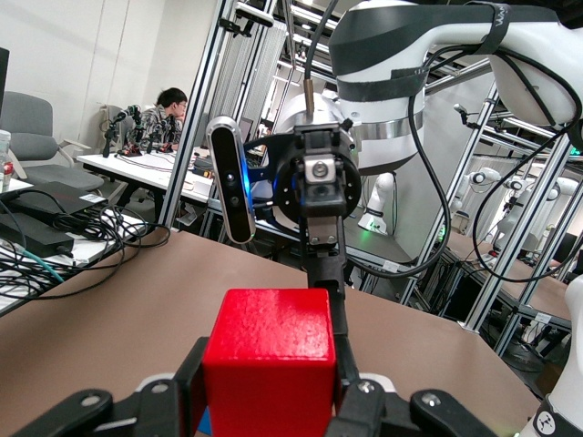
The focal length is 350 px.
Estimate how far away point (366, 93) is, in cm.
32.4
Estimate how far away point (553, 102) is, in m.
0.342
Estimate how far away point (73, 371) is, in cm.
52.7
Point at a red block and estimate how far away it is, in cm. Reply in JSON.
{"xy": [270, 355], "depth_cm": 12.9}
